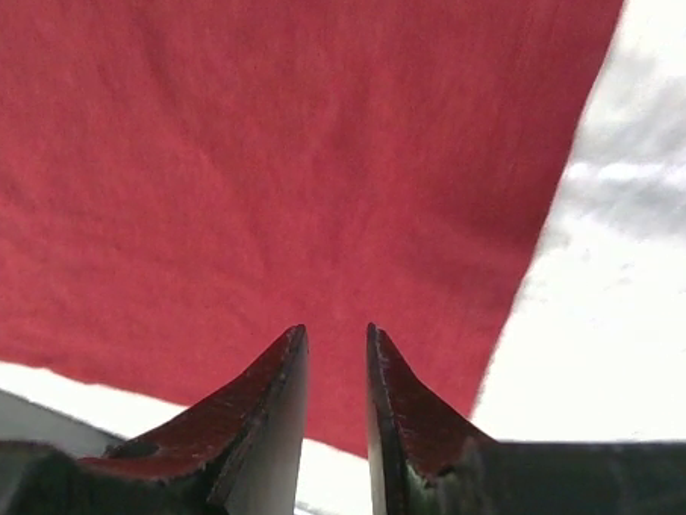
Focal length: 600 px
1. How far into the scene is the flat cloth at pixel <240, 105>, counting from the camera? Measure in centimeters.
From where the picture was taken, the flat cloth at pixel <240, 105> is about 17.1 centimeters away.
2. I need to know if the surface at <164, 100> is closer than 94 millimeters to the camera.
No
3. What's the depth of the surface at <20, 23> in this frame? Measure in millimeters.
The distance from the camera to the surface at <20, 23> is 170 millimeters.
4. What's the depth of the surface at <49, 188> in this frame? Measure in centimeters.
From the viewpoint of this photo, the surface at <49, 188> is 21.9 centimeters away.
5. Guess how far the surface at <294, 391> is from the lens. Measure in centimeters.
The distance between the lens and the surface at <294, 391> is 13.6 centimeters.
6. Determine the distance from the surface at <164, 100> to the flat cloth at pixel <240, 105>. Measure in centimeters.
The real-world distance between the surface at <164, 100> and the flat cloth at pixel <240, 105> is approximately 2.4 centimeters.
